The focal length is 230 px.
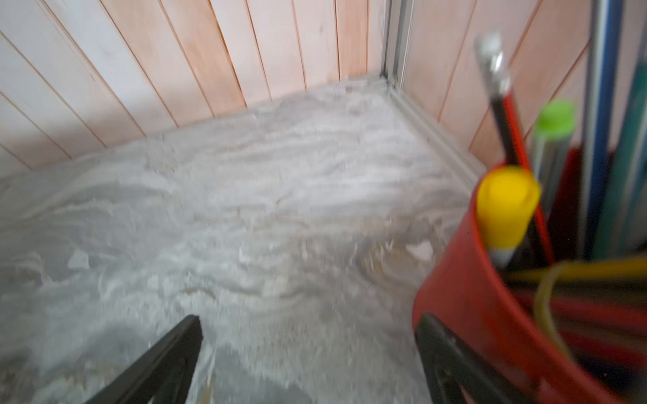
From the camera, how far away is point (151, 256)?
246 mm

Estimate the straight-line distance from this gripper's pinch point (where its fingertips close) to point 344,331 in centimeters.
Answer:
9.2

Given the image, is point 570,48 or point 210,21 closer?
point 570,48

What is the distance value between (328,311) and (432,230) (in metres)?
0.12

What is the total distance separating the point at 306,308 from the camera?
0.19 m

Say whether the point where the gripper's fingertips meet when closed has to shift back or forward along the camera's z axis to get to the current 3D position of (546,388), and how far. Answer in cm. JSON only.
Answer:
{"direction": "back", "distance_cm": 3.0}

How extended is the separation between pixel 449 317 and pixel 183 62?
0.45 m

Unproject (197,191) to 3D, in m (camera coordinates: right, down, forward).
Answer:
(-0.149, -0.009, 0.297)

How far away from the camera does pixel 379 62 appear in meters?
0.41

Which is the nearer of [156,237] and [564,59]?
[564,59]

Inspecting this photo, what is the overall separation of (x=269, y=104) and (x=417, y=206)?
0.31 metres

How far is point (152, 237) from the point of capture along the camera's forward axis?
0.26 m

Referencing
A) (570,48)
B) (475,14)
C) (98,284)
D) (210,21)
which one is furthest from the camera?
(210,21)

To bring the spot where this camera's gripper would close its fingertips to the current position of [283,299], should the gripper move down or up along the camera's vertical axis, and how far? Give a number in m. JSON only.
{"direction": "down", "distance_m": 0.029}

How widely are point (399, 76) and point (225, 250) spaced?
0.37 m

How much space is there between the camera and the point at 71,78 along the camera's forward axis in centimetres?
35.5

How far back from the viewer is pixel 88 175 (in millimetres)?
365

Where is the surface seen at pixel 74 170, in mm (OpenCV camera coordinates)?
(-402, -45, 384)

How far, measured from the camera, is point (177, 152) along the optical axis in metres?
0.36

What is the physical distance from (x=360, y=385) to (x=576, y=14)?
31.5 cm

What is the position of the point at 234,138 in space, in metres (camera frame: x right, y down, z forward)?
(-0.121, -0.090, 0.358)

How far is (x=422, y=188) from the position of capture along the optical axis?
9.49 inches

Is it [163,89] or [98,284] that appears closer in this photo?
[98,284]

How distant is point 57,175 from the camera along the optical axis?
38.5 centimetres

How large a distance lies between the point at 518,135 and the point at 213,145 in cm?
36.1

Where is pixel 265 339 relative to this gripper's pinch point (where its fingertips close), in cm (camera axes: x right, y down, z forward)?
(-3.7, 5.1, 8.2)

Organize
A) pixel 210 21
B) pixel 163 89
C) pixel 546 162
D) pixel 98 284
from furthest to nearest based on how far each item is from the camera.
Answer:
pixel 163 89 > pixel 210 21 > pixel 98 284 > pixel 546 162
